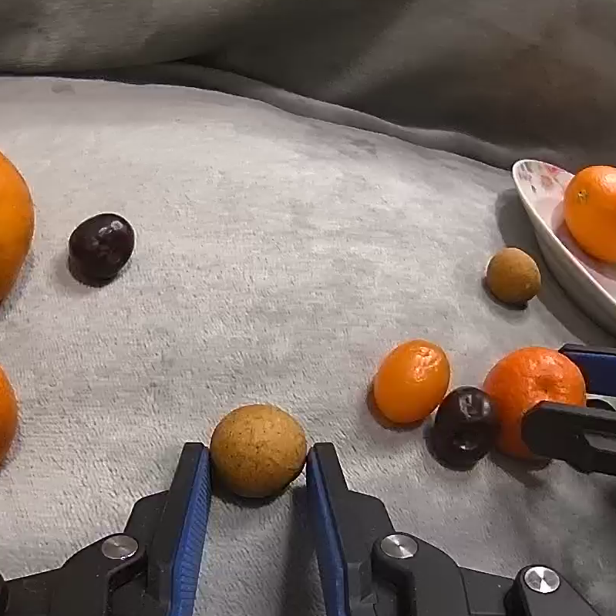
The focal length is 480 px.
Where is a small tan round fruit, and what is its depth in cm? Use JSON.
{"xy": [257, 443], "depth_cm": 11.2}
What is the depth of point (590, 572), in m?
0.120
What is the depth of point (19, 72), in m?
0.247
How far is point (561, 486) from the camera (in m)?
0.144
